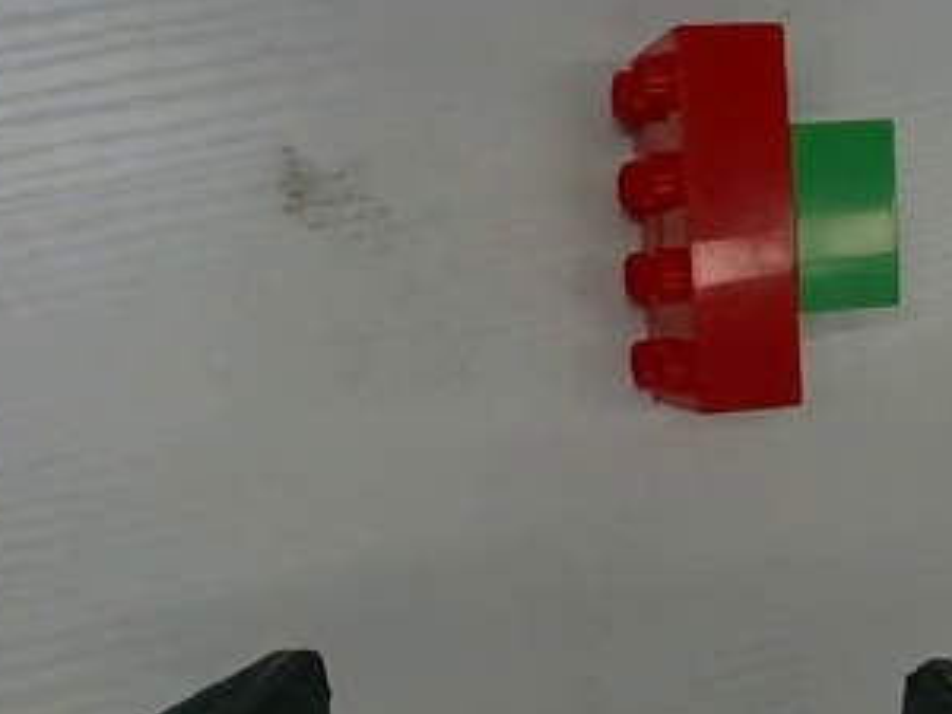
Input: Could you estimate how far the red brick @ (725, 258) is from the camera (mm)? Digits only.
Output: 204
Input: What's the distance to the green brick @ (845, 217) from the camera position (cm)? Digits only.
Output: 20.9
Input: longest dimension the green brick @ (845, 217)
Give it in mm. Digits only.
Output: 31
